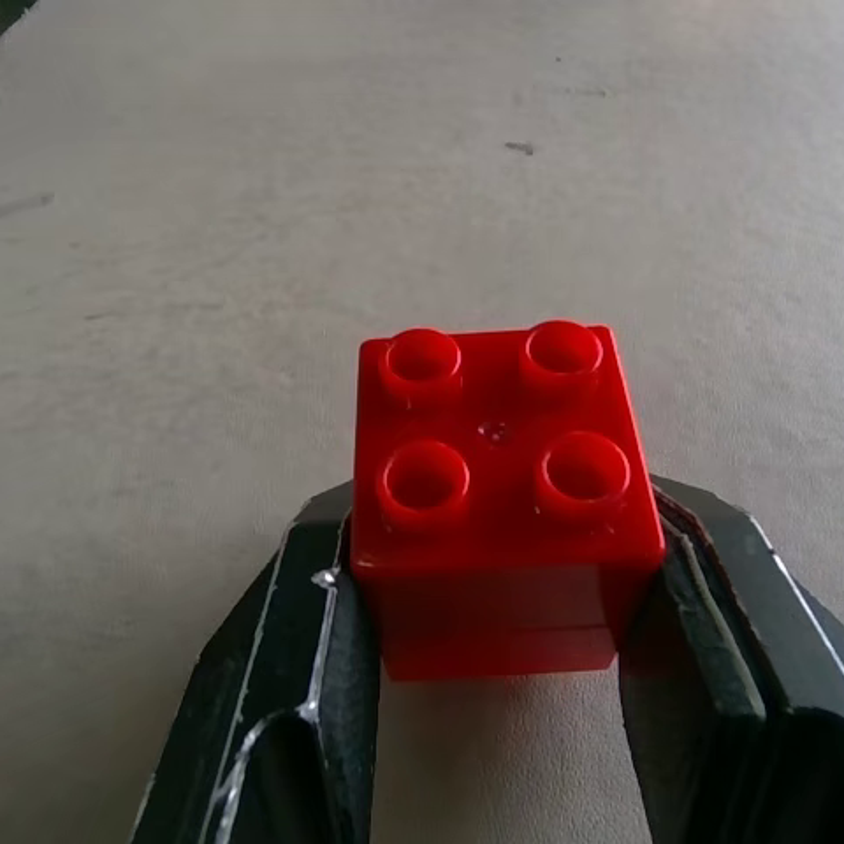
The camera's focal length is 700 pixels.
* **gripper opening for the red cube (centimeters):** 3.1
